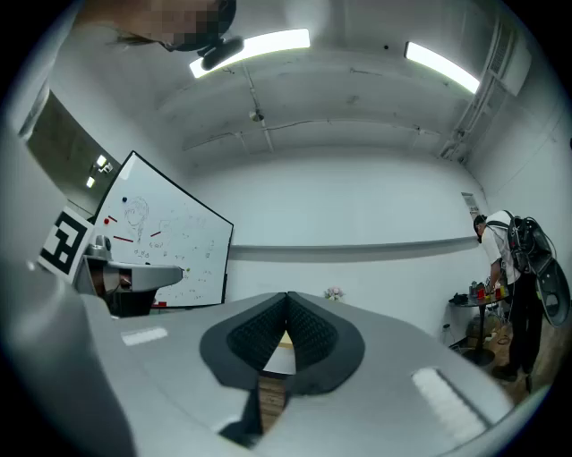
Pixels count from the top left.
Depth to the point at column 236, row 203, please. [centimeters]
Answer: 168.8 cm
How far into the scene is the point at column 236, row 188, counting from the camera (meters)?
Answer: 1.795 m
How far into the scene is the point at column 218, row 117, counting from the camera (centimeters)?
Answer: 161.0 cm
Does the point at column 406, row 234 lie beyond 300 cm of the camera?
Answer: no
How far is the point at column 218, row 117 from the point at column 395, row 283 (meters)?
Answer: 3.221 m
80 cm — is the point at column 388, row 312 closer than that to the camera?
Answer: no
